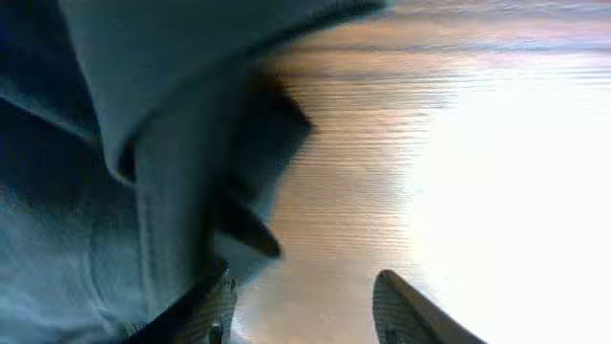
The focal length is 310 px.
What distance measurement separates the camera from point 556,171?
11.9cm

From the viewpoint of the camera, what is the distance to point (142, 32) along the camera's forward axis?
0.10 meters

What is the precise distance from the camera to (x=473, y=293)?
15.8 centimetres

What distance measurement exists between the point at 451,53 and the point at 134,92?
111 mm

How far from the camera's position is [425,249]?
0.15 m

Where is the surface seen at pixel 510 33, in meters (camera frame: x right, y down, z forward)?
(0.067, -0.044, 0.098)

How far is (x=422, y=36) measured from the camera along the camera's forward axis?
0.10 meters

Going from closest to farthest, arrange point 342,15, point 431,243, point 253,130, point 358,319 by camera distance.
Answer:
point 342,15 < point 253,130 < point 431,243 < point 358,319

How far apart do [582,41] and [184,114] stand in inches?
5.25

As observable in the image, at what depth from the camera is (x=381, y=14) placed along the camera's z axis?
10.0 centimetres

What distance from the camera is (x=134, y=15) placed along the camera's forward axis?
102 mm

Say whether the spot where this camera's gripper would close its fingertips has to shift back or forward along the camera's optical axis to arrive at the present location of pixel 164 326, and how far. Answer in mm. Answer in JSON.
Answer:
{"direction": "back", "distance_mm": 36}

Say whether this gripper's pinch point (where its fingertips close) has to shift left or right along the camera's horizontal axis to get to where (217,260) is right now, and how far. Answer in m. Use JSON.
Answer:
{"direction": "left", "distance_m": 0.036}

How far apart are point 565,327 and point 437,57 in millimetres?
163

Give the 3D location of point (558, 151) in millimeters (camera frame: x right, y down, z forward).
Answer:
(96, -7, 115)

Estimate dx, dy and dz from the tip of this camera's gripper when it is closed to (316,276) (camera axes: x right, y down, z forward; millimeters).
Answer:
(8, 22, 72)

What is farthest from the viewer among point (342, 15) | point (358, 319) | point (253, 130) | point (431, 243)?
point (358, 319)

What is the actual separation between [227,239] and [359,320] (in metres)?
0.10

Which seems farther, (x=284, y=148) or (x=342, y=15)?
(x=284, y=148)

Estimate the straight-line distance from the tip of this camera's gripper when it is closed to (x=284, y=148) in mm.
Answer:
55

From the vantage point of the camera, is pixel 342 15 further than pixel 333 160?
No

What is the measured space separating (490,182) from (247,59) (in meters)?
0.11

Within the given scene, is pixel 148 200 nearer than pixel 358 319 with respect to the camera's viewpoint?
Yes

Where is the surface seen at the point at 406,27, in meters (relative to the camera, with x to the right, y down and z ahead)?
(0.034, -0.047, 0.101)

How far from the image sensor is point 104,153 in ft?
0.40

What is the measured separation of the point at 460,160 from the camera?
12.2 centimetres

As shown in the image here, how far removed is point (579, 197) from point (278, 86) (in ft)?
0.42
